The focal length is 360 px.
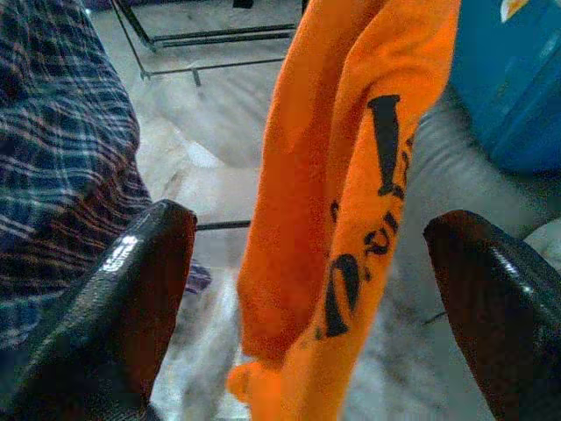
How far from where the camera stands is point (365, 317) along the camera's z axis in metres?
0.091

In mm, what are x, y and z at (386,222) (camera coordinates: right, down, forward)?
(26, 4, 90)

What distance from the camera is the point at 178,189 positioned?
976 mm

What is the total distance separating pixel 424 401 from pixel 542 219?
17.85 inches

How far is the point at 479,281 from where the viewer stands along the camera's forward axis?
0.075 m

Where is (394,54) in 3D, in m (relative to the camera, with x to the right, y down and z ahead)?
(0.030, -0.041, 0.095)

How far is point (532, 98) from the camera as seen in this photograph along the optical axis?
0.353 m

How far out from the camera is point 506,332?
67mm

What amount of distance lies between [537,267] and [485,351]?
0.021 m

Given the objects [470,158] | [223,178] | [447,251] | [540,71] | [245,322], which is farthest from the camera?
[223,178]

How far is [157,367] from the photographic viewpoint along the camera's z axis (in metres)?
0.076

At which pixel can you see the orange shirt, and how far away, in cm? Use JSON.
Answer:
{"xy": [351, 175], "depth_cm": 9.4}

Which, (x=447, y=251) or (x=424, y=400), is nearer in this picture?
(x=447, y=251)

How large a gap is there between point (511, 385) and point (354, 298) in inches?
1.42

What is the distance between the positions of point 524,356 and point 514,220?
1.305 ft

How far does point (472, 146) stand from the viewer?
45.4cm

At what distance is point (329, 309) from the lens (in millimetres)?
91

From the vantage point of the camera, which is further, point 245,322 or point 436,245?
point 245,322
